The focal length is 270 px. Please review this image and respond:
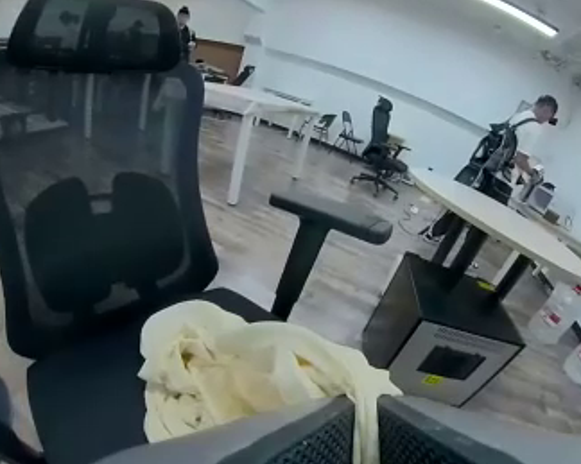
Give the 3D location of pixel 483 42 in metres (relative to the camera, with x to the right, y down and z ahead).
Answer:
(3.312, -3.724, 3.694)

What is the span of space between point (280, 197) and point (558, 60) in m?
6.171

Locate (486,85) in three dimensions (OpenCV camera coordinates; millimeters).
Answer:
(3518, -2950, 3959)

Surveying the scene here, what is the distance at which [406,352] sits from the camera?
796 mm

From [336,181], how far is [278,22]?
13.870 ft

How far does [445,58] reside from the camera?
4146mm

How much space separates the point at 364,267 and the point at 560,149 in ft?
15.964

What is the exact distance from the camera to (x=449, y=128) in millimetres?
4643

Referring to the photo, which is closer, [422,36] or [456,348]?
[456,348]

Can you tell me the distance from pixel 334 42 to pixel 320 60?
46.8cm

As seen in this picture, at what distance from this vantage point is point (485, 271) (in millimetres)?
2430

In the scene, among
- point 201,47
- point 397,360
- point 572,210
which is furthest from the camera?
point 201,47

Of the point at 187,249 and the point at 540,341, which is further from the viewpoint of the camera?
the point at 540,341

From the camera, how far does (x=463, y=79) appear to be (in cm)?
413.7

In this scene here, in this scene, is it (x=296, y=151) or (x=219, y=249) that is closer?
(x=219, y=249)

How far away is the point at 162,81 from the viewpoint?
617 millimetres

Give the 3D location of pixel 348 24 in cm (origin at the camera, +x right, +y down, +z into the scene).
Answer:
(93.8, -420.5, 470.2)

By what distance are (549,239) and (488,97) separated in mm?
4600

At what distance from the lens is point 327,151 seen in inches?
217.43

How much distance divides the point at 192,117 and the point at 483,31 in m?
5.860

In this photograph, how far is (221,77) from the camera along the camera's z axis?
19.558 feet

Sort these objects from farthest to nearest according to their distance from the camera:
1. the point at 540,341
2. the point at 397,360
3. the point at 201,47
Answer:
the point at 201,47 > the point at 540,341 > the point at 397,360

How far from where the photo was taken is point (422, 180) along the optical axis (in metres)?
1.066
